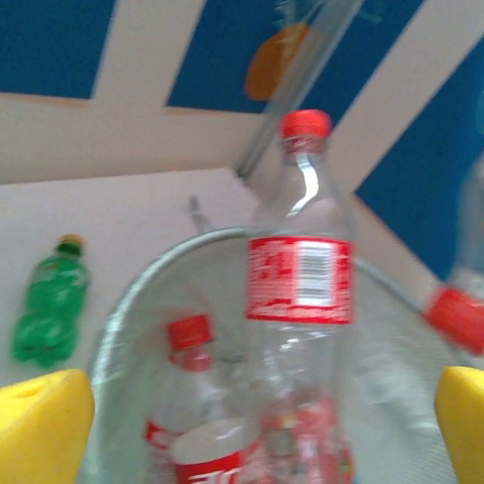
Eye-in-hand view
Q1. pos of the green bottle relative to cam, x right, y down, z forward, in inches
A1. (-8.0, 3.4, 15.0)

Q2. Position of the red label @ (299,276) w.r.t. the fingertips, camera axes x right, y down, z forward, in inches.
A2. (0.8, -0.6, 4.6)

